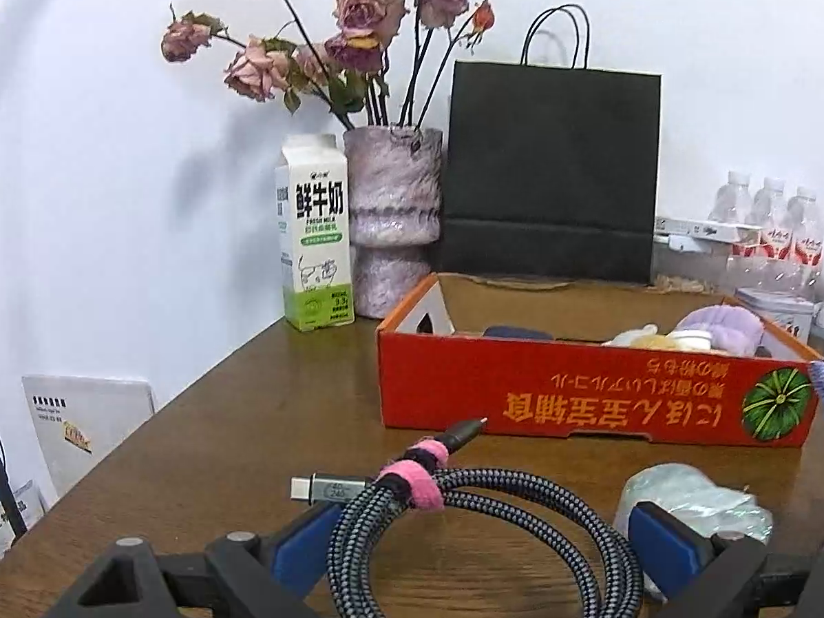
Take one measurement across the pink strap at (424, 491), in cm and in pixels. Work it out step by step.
Actual size ~ 2.1 cm
Edge pixels: (392, 464), (443, 507)
Size in pixels = sqrt((443 - 392)**2 + (507 - 464)**2) = 67 px
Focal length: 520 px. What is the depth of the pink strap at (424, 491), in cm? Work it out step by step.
Depth = focal length * actual size / size in pixels = 520 * 2.1 / 67 = 16.3 cm
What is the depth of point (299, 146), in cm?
53.0
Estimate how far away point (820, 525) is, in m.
0.257
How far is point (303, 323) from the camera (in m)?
0.580
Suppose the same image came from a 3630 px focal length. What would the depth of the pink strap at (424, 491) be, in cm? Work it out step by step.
Depth = focal length * actual size / size in pixels = 3630 * 2.1 / 67 = 113.8 cm
